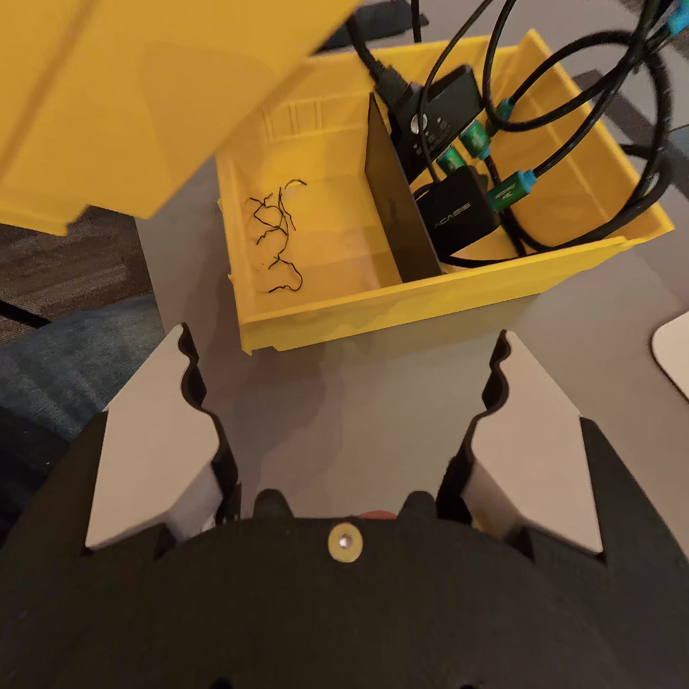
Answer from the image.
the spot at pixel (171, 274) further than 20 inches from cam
no
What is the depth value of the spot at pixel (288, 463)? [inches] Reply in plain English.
9.1 inches from the camera.
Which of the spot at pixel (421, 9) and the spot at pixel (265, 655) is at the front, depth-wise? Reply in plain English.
The spot at pixel (265, 655) is the nearer one.
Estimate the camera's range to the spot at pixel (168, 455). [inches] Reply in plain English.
Roughly 2.7 inches from the viewpoint.
